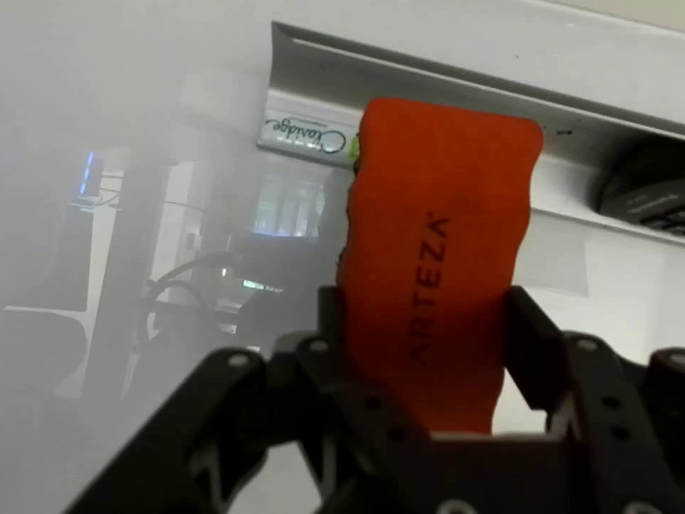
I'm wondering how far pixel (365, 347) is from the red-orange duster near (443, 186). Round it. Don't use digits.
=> Five centimetres.
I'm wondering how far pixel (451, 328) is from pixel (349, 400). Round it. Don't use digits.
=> Seven centimetres.
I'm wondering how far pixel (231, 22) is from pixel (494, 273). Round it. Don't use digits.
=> Eighteen centimetres.
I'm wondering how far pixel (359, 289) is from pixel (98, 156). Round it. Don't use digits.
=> Sixteen centimetres.
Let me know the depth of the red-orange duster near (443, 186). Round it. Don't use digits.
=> Sixteen centimetres.
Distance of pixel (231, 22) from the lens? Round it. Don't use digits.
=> Twenty-five centimetres.
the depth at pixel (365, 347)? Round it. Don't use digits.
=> Sixteen centimetres.
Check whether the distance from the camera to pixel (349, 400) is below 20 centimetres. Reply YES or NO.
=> YES.
